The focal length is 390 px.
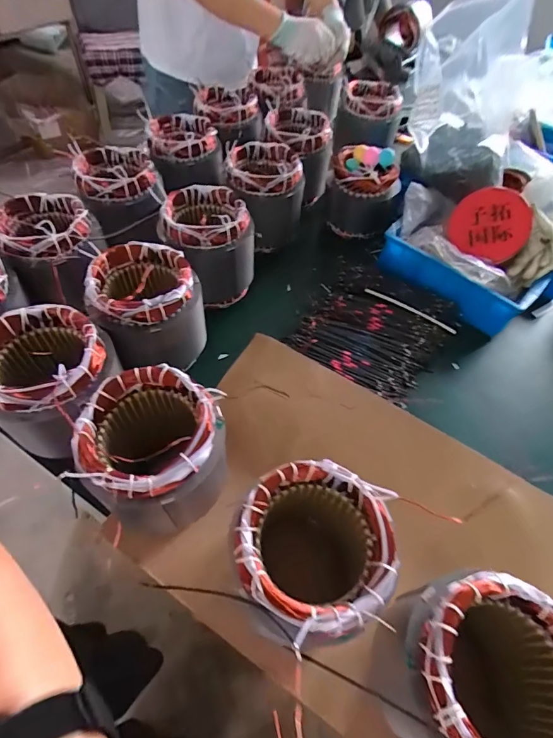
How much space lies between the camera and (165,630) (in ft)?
3.745

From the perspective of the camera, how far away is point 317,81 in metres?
1.118

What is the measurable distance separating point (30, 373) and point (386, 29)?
186.5cm

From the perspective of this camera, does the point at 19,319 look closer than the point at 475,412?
Yes

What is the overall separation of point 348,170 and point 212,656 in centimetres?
128.5

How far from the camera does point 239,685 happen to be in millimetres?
1035

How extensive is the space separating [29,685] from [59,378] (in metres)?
0.297

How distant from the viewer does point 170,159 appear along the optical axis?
79.3 centimetres

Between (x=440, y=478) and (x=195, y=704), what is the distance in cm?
99.4

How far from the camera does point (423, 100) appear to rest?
77.2 centimetres

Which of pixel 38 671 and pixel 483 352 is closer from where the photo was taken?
pixel 38 671

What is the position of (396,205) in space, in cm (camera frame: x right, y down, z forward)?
(25.7, -35.0, 83.6)

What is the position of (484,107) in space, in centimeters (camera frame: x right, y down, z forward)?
(58.9, -74.0, 111.0)

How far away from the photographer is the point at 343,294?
0.736 m

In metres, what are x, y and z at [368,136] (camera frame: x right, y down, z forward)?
(0.234, -0.591, 0.998)

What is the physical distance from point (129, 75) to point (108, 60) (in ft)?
0.462

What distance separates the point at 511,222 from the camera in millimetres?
697

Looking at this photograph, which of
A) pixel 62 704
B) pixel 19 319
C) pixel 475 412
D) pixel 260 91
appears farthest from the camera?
pixel 260 91

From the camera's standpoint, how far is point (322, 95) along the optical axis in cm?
115.8

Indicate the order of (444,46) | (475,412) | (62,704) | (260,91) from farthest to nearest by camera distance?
(260,91), (444,46), (475,412), (62,704)

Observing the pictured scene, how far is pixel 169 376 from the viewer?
0.449m

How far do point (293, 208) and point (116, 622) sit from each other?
114.7cm

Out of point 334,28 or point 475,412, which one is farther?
point 334,28
